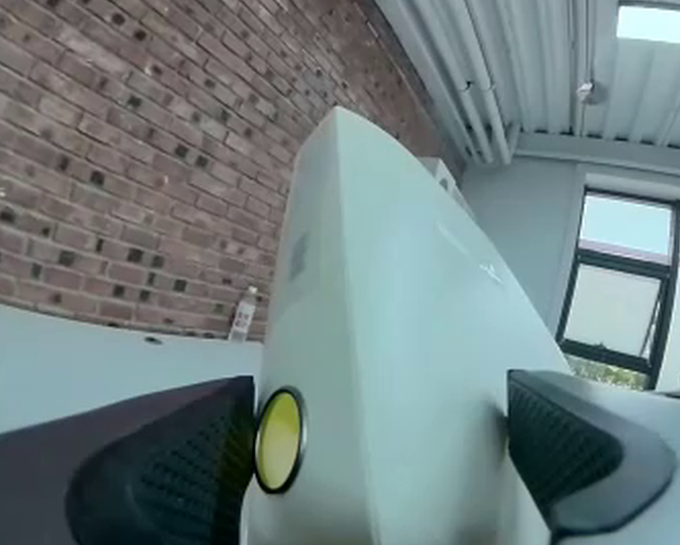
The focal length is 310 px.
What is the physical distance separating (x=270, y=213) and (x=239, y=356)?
1.842 ft

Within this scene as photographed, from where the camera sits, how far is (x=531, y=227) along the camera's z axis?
2.295 metres

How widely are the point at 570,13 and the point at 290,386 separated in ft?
7.275

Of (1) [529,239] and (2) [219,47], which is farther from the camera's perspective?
(1) [529,239]

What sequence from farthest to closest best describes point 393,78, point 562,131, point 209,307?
point 562,131, point 393,78, point 209,307

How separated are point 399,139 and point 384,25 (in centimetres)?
68.6

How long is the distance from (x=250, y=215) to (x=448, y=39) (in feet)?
4.632

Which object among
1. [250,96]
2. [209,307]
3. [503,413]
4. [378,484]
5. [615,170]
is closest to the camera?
[378,484]

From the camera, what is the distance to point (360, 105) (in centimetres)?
144.1

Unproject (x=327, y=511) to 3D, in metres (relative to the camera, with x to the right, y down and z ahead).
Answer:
(-0.006, 0.068, 0.079)

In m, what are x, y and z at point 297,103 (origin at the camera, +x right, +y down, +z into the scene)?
(-0.195, -0.694, 1.170)

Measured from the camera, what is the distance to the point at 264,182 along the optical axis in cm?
118.0

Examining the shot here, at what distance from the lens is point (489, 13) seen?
4.421ft

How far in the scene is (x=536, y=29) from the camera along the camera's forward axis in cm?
130.8

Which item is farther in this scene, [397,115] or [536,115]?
[536,115]

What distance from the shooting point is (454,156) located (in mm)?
2478

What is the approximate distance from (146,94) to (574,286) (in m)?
3.096

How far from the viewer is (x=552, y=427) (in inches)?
3.16

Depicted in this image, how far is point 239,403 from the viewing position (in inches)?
4.25

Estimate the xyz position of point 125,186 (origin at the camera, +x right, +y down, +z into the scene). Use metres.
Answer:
(-0.639, -0.232, 0.820)

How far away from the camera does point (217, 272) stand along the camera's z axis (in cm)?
113.7

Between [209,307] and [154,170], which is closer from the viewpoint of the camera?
[154,170]

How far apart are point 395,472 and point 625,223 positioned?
3184 millimetres
